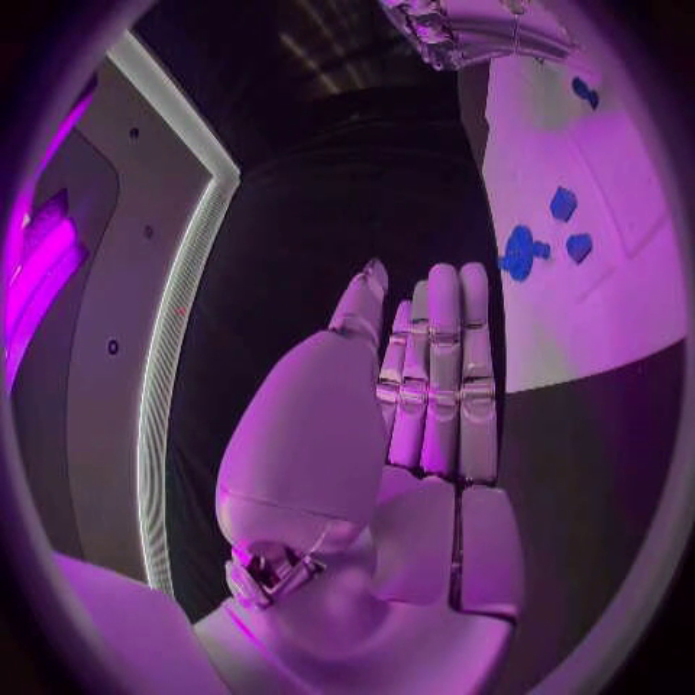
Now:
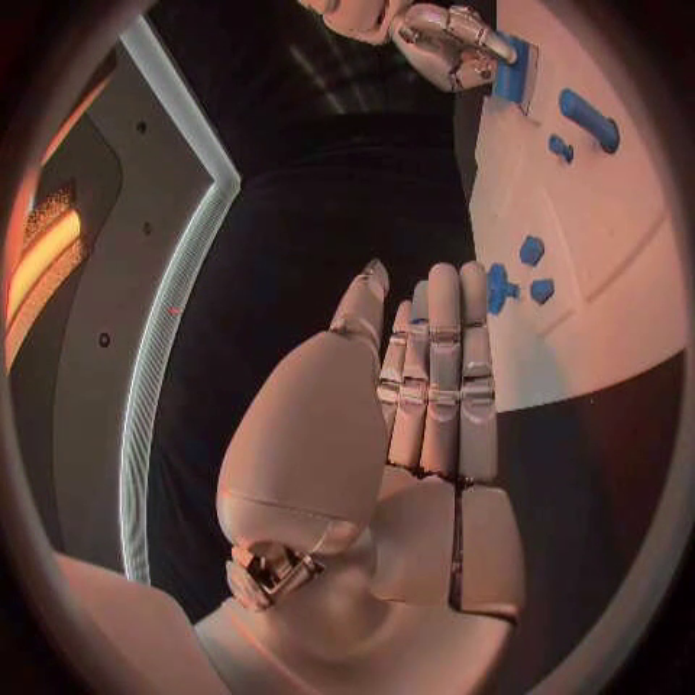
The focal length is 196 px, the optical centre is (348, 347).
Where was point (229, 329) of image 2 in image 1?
[237, 323]
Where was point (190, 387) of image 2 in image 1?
[201, 385]
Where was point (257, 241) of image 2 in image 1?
[259, 231]
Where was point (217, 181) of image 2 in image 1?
[216, 177]
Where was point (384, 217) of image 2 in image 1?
[389, 194]
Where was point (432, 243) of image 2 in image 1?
[441, 217]
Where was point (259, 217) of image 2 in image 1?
[261, 208]
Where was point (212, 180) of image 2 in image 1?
[210, 176]
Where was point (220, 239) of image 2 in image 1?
[223, 235]
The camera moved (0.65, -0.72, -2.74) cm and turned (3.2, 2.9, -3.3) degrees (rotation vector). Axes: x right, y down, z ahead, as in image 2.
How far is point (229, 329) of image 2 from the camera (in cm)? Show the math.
Match in image 1: (237, 323)
Lens distortion: too large to triangulate
Estimated depth ~ 101.7 cm
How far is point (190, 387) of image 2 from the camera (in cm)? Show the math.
Match in image 1: (201, 385)
Lens distortion: too large to triangulate
Estimated depth ~ 105.0 cm
